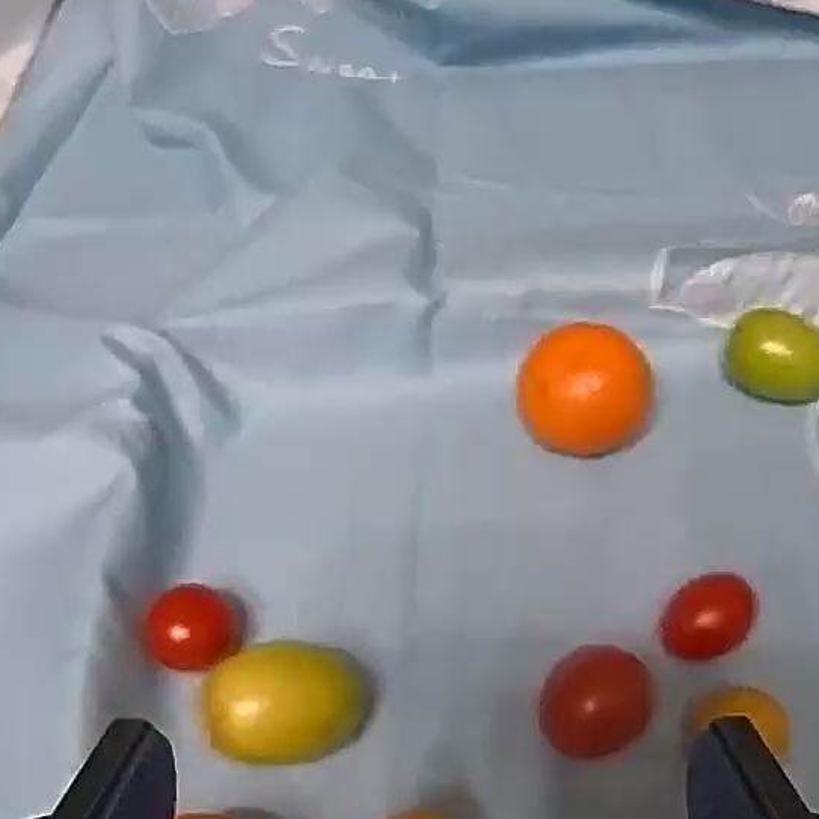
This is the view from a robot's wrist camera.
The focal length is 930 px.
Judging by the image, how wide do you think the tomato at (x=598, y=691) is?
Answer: 1.2 in
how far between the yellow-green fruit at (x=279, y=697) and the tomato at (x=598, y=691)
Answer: 3.3 in
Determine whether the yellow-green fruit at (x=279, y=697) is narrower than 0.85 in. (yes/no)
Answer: no
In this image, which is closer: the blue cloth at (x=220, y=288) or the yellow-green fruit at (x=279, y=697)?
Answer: the yellow-green fruit
